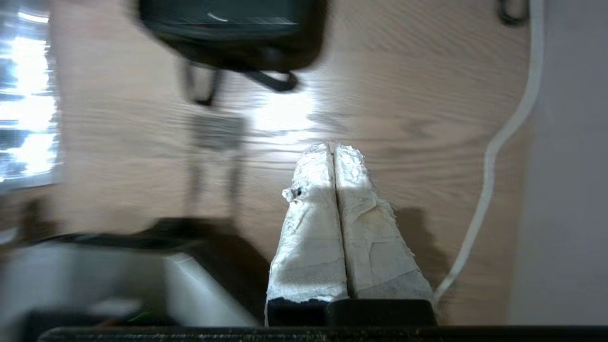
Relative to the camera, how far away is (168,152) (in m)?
0.689

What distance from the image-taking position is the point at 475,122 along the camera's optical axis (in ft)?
2.051

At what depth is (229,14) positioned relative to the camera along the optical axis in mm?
507

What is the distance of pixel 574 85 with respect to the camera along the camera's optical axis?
1.667 ft

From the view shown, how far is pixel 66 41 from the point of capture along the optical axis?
69.6 centimetres

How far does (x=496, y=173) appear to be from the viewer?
62.5 centimetres

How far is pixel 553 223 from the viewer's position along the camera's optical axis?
0.528m

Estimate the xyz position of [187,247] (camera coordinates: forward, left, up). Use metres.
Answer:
(0.455, 0.177, -0.113)

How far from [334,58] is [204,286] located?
50.3 centimetres

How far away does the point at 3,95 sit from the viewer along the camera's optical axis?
2.117ft

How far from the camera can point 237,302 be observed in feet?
1.417

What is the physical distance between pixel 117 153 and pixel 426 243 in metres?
0.721

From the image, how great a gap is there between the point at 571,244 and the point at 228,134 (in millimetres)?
659

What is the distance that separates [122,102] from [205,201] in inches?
11.70

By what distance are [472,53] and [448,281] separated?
0.478 meters

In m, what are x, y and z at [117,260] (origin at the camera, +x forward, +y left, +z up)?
(0.433, 0.270, -0.127)

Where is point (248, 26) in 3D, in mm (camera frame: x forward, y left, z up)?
(504, 95, 241)

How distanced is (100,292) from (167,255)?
4.75 inches
